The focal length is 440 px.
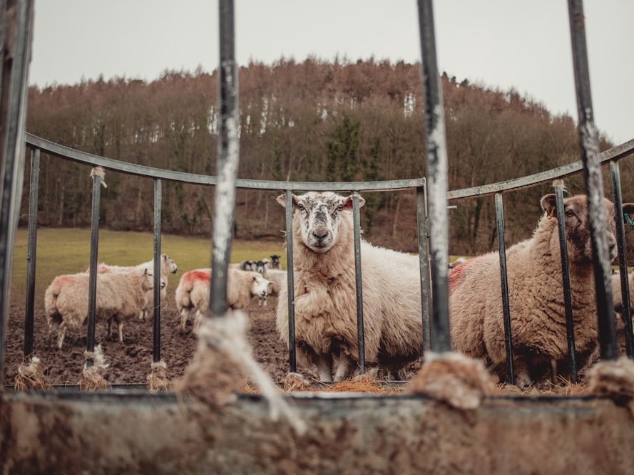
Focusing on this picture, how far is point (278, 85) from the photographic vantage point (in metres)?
36.8

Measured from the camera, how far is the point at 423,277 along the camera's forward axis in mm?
2912

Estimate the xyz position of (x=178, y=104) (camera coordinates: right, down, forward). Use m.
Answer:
(-9.16, -8.83, 29.32)

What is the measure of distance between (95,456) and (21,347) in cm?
881

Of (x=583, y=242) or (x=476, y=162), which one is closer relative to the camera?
(x=583, y=242)

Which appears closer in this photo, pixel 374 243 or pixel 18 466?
pixel 18 466

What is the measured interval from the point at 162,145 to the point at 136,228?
785 cm

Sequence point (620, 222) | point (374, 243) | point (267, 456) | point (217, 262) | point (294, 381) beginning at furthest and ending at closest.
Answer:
1. point (374, 243)
2. point (294, 381)
3. point (620, 222)
4. point (217, 262)
5. point (267, 456)

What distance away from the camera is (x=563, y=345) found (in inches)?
145

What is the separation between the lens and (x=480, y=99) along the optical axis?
3174 centimetres

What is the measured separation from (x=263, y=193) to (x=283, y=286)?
808 inches

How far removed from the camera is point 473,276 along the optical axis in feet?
14.7

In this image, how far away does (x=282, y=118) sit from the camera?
29.3 metres

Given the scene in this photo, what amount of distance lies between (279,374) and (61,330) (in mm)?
5064

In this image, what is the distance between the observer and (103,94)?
102ft

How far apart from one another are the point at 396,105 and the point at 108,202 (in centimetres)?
1966

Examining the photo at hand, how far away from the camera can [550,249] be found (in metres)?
4.01

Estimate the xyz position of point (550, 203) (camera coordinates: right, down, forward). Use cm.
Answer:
(214, -31, 405)

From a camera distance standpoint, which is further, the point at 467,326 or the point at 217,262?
the point at 467,326

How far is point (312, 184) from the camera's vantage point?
133 inches

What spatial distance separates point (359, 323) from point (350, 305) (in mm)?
1136

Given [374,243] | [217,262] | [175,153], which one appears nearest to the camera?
[217,262]

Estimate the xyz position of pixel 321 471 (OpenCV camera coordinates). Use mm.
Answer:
(7, 349, 660)
